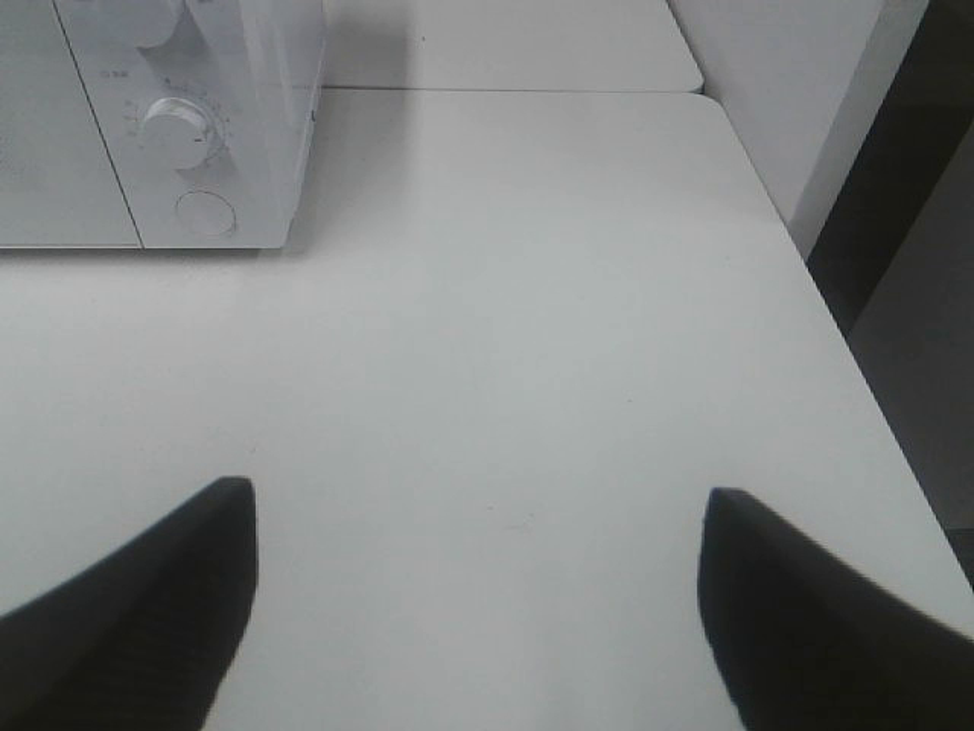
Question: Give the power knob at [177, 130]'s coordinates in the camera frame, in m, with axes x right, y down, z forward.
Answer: (-0.169, -0.113, 0.419)

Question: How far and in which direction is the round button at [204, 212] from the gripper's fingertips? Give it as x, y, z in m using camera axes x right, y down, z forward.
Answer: (-0.176, -0.109, 0.356)

